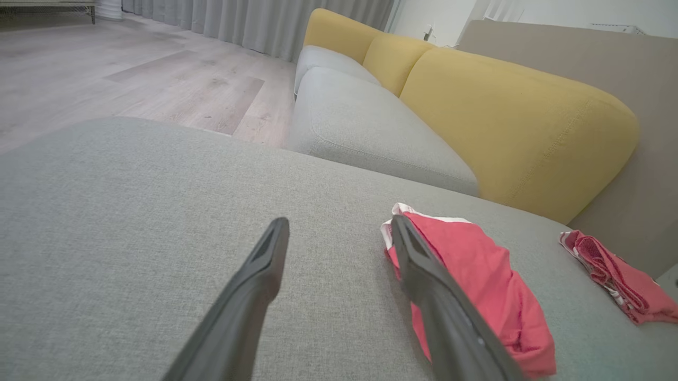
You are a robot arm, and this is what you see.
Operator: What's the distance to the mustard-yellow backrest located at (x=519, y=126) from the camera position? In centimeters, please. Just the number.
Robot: 75.5
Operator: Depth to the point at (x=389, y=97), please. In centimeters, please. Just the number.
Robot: 130.4
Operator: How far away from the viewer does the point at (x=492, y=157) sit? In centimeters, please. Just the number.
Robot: 82.4
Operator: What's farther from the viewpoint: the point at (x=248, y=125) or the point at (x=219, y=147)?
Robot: point at (x=248, y=125)
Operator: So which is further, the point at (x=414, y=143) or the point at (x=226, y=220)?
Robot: point at (x=414, y=143)
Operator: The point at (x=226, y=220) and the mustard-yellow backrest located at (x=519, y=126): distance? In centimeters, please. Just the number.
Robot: 85.3
